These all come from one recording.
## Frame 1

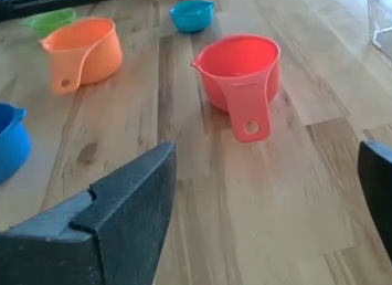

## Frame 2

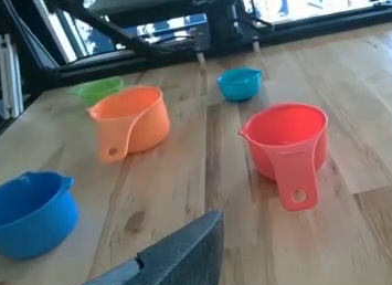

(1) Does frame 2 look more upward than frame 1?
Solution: yes
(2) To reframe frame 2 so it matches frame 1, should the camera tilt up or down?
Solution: down
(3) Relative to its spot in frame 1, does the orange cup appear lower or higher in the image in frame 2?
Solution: lower
